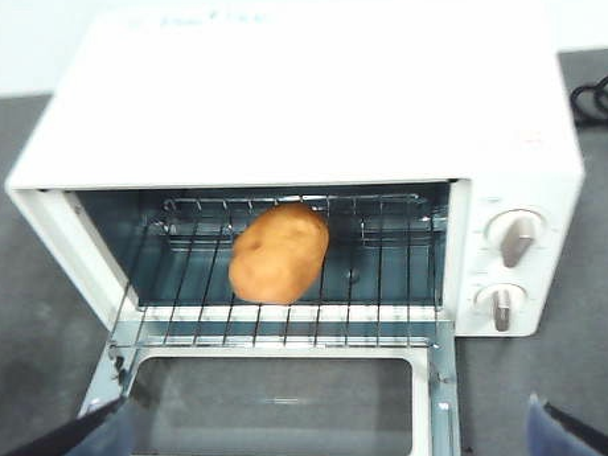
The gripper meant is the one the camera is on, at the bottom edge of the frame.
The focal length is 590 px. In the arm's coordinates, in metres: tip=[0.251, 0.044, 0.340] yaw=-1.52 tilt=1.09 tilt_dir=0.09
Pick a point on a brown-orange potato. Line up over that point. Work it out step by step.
Brown-orange potato: at (279, 254)
Spot straight below the gripper: below the image
Error right in the image ≈ -0.056 m
Error up in the image ≈ 0.240 m
Image right, in the arm's axes = (cos(yaw), sin(yaw)) = (cos(-1.52), sin(-1.52)) = (0.051, -0.999)
Image up, in the arm's axes = (-sin(yaw), cos(yaw)) = (0.999, 0.051)
Move = error right × image right + error up × image up = -0.056 × (0.051, -0.999) + 0.240 × (0.999, 0.051) = (0.237, 0.068) m
Target = tip + move = (0.251, 0.044) + (0.237, 0.068) = (0.488, 0.112) m
Length of the move = √(0.237² + 0.068²) = 0.247 m
Already lined up (within 0.02 m)? 0.247 ≥ 0.02, so no
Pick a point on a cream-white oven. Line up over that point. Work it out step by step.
Cream-white oven: at (303, 87)
Spot straight below the gripper: below the image
Error right in the image ≈ -0.035 m
Error up in the image ≈ 0.324 m
Image right, in the arm's axes = (cos(yaw), sin(yaw)) = (cos(-1.52), sin(-1.52)) = (0.051, -0.999)
Image up, in the arm's axes = (-sin(yaw), cos(yaw)) = (0.999, 0.051)
Move = error right × image right + error up × image up = -0.035 × (0.051, -0.999) + 0.324 × (0.999, 0.051) = (0.322, 0.051) m
Target = tip + move = (0.251, 0.044) + (0.322, 0.051) = (0.573, 0.095) m
Length of the move = √(0.322² + 0.051²) = 0.326 m
Already lined up (within 0.02 m)? 0.326 ≥ 0.02, so no
